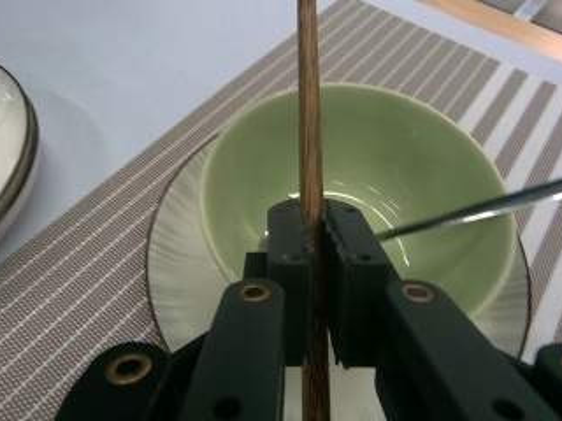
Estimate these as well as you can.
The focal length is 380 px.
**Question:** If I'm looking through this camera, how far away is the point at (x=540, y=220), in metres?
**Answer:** approx. 0.233 metres

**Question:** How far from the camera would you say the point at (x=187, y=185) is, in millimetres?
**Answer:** approx. 203 millimetres

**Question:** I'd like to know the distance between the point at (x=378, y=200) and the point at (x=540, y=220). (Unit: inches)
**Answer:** approx. 4.3 inches

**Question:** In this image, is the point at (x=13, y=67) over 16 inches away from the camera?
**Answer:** nope

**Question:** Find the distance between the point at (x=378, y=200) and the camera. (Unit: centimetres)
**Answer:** approx. 20.5 centimetres

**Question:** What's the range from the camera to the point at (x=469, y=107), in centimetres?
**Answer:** approx. 28.1 centimetres

